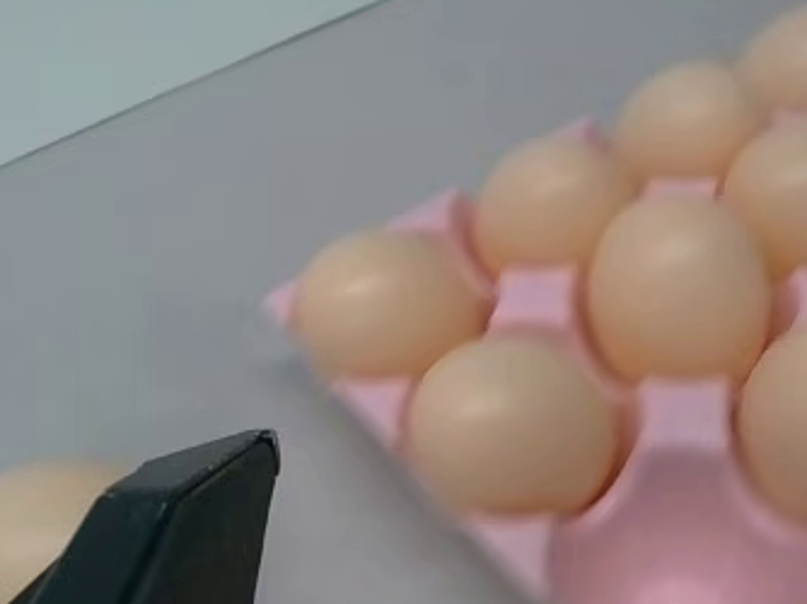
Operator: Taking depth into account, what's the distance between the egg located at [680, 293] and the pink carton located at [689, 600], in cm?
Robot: 6.0 centimeters
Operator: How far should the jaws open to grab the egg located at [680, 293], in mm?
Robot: 37 millimeters
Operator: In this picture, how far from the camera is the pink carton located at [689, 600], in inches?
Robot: 7.2 inches
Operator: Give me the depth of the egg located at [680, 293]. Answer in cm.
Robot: 18.9 centimeters
